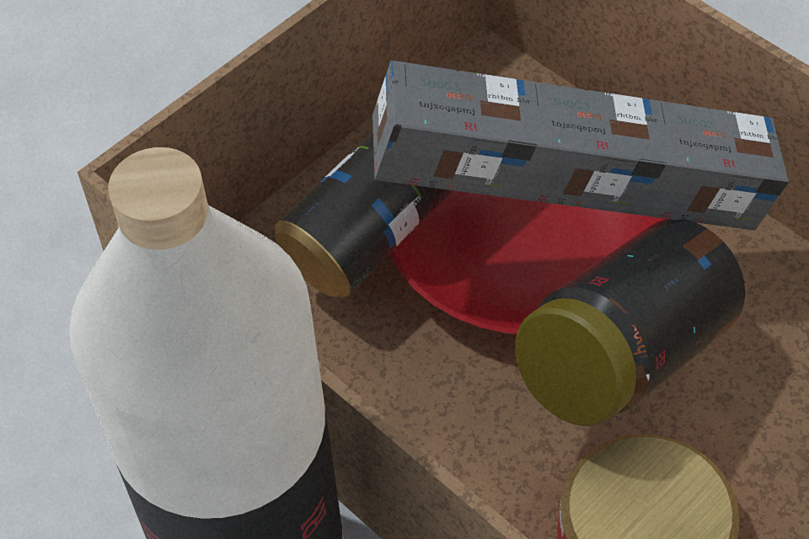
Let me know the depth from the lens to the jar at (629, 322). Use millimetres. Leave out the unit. 669
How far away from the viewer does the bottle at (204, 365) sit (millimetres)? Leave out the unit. 504
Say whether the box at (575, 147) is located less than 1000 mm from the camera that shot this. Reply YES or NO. YES.
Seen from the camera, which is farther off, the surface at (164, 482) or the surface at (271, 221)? surface at (271, 221)
